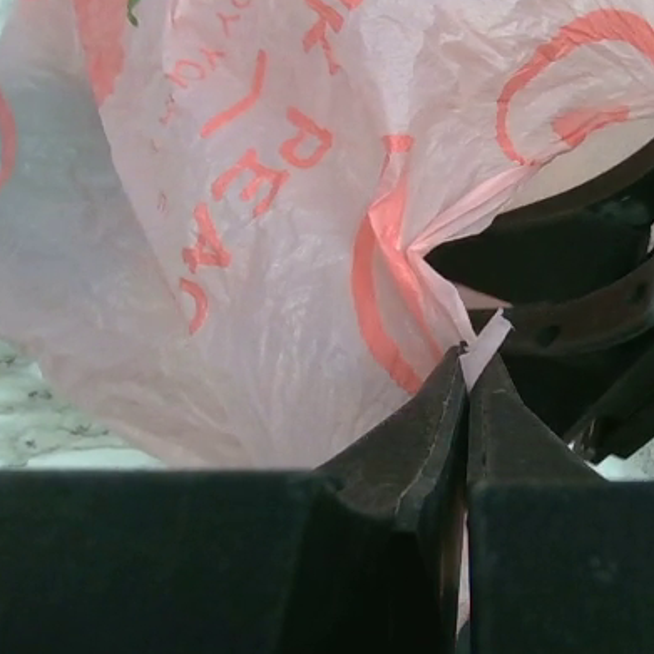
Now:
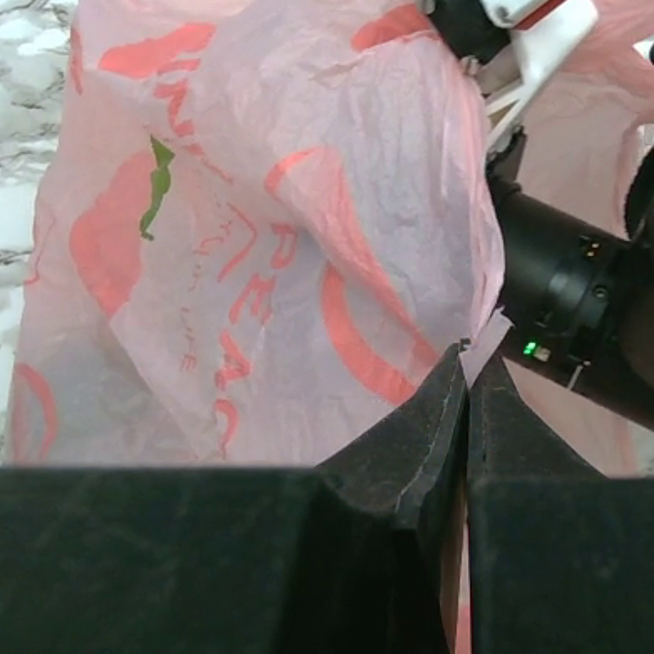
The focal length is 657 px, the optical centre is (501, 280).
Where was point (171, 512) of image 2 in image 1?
on the gripper
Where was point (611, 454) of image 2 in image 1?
hidden
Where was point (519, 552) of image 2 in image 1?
on the gripper
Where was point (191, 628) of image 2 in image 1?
on the gripper
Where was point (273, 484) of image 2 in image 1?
on the gripper
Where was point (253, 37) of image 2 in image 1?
out of view
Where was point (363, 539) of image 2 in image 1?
on the gripper
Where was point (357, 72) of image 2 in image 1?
out of view
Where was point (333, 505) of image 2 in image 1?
on the gripper
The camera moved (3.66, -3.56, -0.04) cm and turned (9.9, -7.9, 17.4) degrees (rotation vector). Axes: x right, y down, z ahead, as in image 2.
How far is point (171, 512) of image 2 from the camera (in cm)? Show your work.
Same point in image 1: it moves with the camera, so can't triangulate
Depth by eye ≈ 3.2 cm
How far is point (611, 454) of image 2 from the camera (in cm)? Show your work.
Same point in image 1: hidden, so can't triangulate
Depth by eye ≈ 36.2 cm
